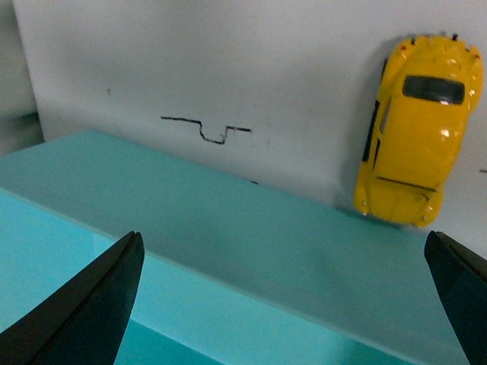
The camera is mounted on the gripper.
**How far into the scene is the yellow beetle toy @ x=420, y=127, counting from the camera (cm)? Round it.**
Approximately 17 cm.

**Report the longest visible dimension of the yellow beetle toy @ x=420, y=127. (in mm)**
Approximately 100 mm.

